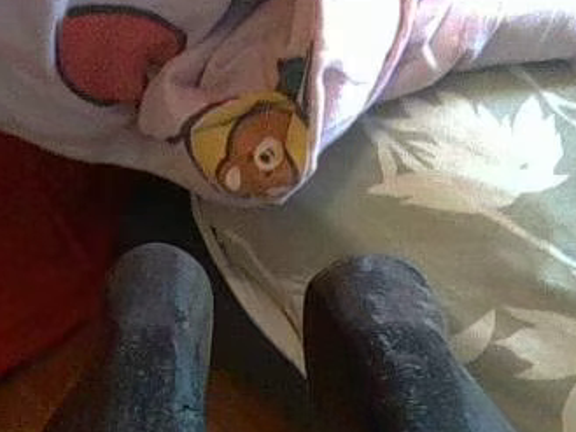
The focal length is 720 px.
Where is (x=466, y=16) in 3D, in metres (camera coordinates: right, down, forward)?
(0.071, -0.080, 0.300)

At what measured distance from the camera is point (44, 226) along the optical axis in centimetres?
55.8

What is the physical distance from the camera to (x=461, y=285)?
330 millimetres

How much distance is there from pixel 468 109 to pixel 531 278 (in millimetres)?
80

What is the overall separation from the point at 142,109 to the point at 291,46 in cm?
8.7

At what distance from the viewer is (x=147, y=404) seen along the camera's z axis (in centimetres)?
6.5

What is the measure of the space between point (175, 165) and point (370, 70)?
0.10 m

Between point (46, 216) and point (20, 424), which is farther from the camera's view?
point (20, 424)

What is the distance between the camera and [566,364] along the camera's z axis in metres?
0.33

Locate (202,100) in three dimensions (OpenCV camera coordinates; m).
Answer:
(-0.037, -0.048, 0.298)

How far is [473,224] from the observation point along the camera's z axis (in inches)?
12.75

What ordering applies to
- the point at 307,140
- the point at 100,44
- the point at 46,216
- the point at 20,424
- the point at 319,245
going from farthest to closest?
the point at 20,424 → the point at 46,216 → the point at 319,245 → the point at 100,44 → the point at 307,140

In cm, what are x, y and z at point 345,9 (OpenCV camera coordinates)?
(2.0, -7.3, 26.0)

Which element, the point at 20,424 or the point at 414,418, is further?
the point at 20,424

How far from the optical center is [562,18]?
12.43 inches

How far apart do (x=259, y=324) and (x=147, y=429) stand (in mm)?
399

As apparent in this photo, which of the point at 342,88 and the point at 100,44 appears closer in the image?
the point at 342,88

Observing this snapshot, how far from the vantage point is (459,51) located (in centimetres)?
30.4

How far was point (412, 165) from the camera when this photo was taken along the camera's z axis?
0.32 metres

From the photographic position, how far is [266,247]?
1.238 feet

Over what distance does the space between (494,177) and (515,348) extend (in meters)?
0.08

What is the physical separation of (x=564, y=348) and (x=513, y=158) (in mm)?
87

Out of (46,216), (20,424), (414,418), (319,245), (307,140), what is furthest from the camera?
(20,424)
